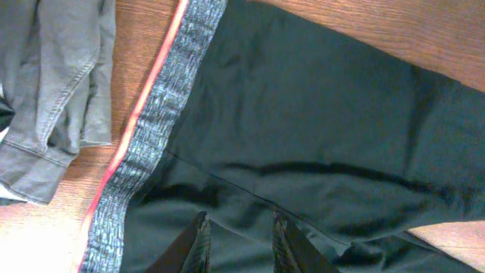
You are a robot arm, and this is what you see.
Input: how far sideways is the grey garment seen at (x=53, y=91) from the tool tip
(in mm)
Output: Left by 158 mm
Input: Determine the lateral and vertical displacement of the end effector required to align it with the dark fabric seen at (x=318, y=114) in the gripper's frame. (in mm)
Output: Right by 88 mm, then down by 30 mm
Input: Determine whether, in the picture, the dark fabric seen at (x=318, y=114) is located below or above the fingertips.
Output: Above
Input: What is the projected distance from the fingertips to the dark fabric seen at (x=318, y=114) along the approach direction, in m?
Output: 0.200 m
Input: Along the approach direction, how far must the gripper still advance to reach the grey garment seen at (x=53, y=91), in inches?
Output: 5.0 in
